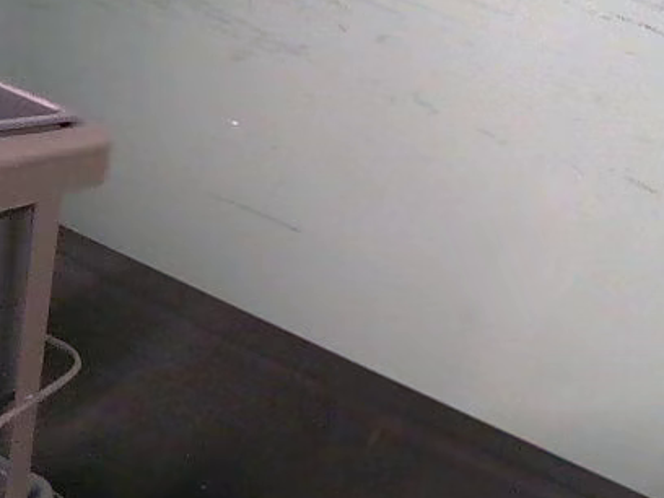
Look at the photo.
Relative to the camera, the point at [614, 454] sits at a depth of 28 inches.
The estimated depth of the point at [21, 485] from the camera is 8 inches.
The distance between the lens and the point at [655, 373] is 26 inches.
